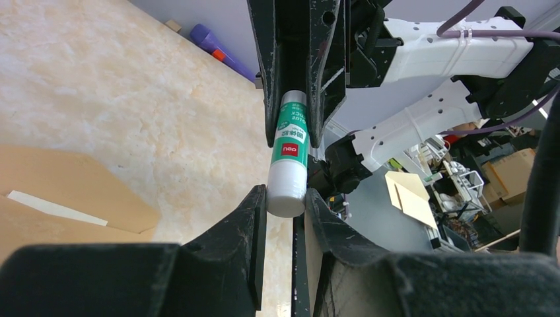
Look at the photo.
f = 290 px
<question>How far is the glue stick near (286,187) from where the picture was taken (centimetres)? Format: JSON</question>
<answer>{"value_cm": 13.2}</answer>
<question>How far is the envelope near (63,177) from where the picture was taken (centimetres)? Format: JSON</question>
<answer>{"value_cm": 33.4}</answer>
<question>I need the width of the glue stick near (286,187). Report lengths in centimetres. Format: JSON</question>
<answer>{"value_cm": 1.8}</answer>
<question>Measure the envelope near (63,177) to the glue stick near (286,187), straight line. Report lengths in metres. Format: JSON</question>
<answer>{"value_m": 0.332}</answer>
